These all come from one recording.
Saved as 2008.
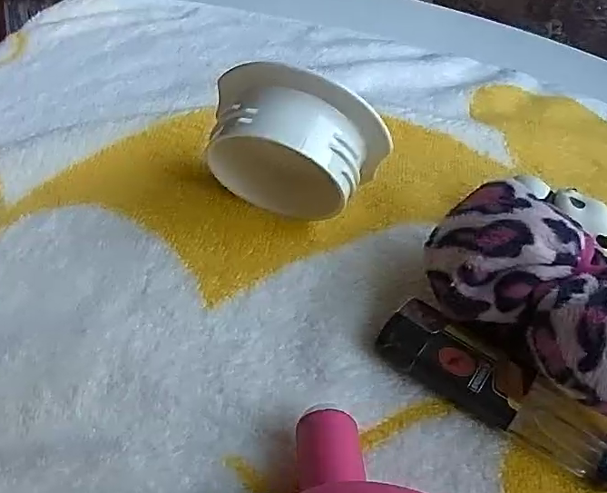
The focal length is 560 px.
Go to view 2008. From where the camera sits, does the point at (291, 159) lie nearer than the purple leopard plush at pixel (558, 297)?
no
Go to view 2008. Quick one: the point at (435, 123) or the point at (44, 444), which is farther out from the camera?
the point at (435, 123)
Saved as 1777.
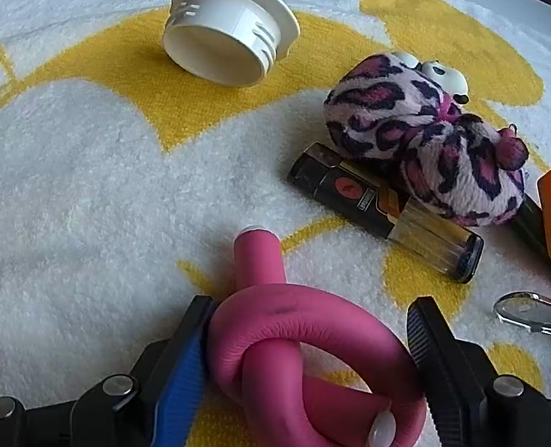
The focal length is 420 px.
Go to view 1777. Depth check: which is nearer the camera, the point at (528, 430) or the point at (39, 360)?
the point at (528, 430)
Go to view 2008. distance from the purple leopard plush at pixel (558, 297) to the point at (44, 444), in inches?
5.5 inches
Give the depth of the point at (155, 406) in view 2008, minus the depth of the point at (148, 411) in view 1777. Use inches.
2.5 inches
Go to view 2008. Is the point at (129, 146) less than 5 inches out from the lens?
no
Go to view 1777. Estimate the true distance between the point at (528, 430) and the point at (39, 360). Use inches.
5.0 inches
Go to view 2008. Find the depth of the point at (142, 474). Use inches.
4.9 inches
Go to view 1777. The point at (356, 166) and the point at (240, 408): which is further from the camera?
the point at (356, 166)
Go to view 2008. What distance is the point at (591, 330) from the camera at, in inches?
5.0 inches
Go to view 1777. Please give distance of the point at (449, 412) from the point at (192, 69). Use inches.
6.9 inches
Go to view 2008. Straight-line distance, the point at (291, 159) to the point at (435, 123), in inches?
4.8 inches
